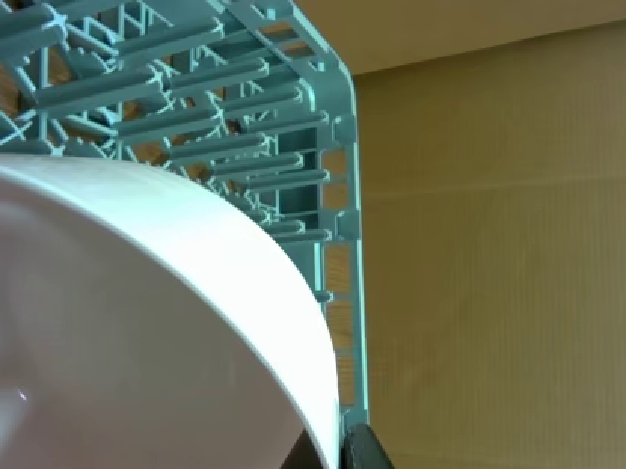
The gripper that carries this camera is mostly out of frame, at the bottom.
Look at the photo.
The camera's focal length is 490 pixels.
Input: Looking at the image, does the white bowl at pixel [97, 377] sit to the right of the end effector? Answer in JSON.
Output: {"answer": false}
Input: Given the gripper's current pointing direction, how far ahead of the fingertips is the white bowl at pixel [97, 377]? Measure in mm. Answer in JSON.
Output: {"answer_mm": 41}
